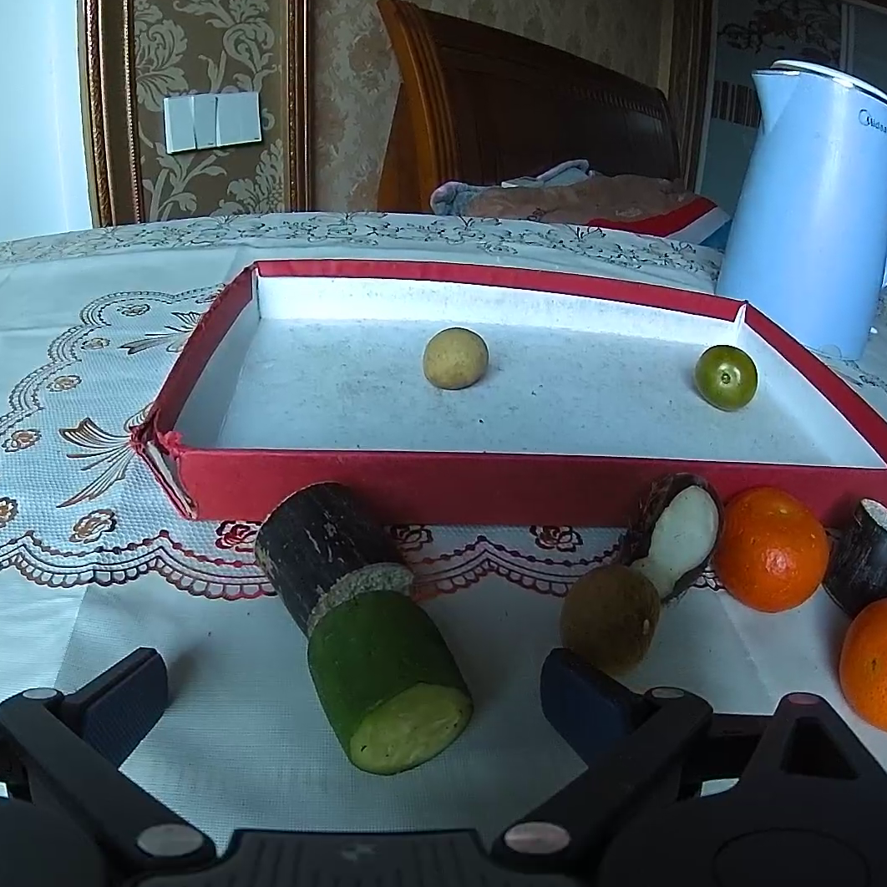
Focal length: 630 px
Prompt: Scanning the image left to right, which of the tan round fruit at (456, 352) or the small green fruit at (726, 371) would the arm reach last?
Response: The small green fruit

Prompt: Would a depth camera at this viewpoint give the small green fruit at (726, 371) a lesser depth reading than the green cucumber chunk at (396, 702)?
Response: No

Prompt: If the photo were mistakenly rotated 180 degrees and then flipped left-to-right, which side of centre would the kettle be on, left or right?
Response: Right

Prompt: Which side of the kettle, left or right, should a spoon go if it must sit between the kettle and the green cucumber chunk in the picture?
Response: Left

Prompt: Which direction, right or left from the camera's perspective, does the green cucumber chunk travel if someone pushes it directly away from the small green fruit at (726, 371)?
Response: Left

